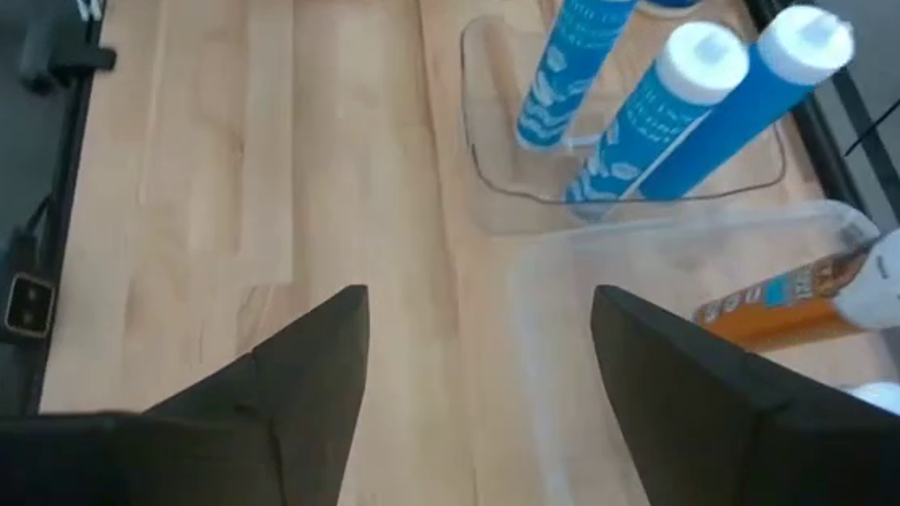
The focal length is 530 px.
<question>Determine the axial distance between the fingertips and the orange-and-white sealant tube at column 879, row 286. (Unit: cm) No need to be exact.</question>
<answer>Around 15 centimeters.</answer>
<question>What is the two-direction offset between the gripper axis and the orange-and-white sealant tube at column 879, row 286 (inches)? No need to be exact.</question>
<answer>Right 9 inches, down 3 inches.</answer>
